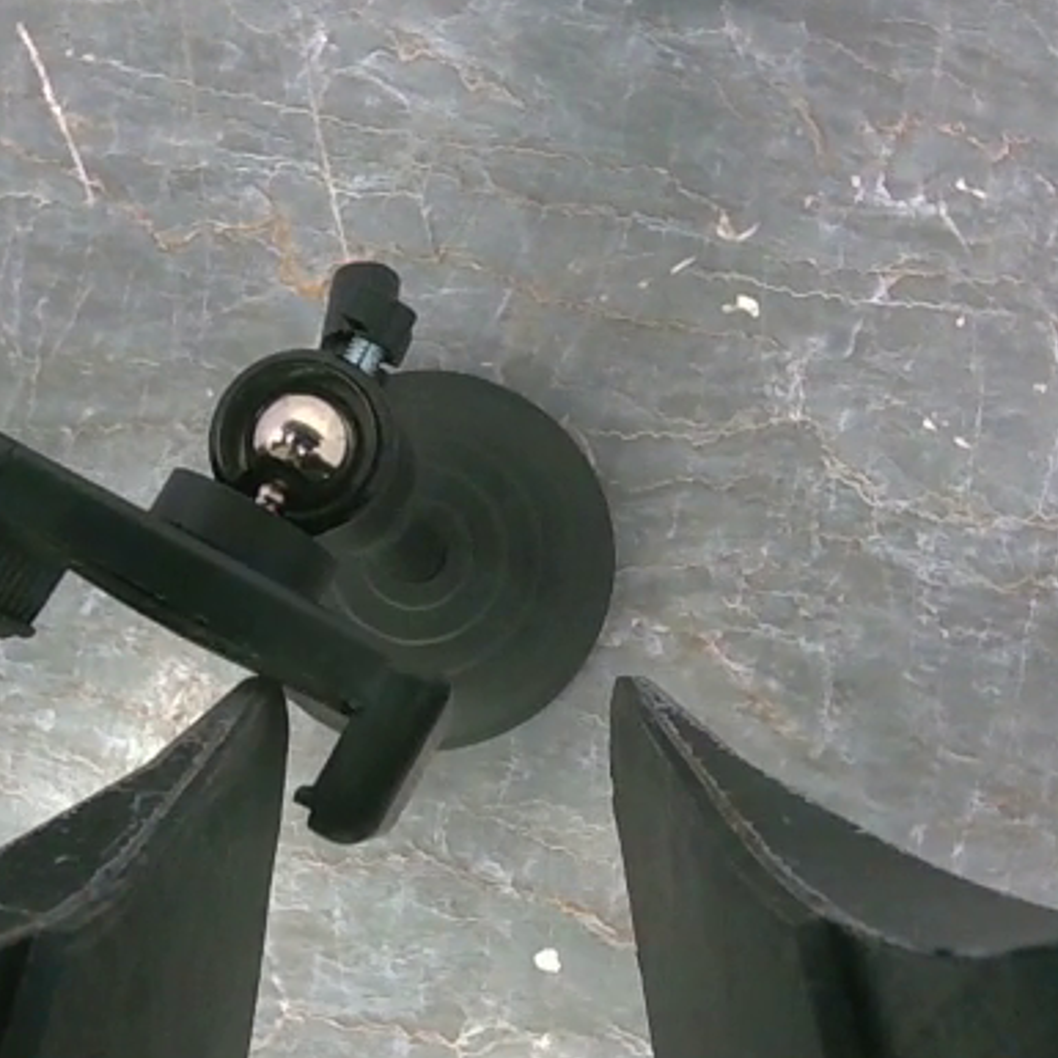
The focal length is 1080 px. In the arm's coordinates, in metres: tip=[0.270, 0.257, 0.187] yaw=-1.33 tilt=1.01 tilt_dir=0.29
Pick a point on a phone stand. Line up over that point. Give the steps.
Phone stand: at (416, 553)
Going straight down, the gripper lands at: (448, 702)
Gap right in the picture ≈ -0.023 m
Gap up in the picture ≈ 0.042 m
Picture right, in the arm's axes = (cos(yaw), sin(yaw)) = (cos(-1.33), sin(-1.33)) = (0.238, -0.971)
Picture up, in the arm's axes = (-sin(yaw), cos(yaw)) = (0.971, 0.238)
Move = gap right × picture right + gap up × picture up = -0.023 × (0.238, -0.971) + 0.042 × (0.971, 0.238) = (0.035, 0.032) m
Goal = tip + move = (0.270, 0.257) + (0.035, 0.032) = (0.305, 0.289) m
Length of the move = √(0.035² + 0.032²) = 0.047 m
Lined up already (within 0.02 m)? 0.047 ≥ 0.02, so no
